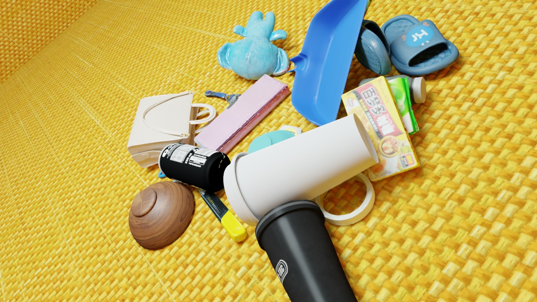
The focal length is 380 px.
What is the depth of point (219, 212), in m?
0.72
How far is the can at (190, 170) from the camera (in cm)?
78.3
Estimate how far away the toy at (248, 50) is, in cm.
95.6
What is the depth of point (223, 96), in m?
0.96
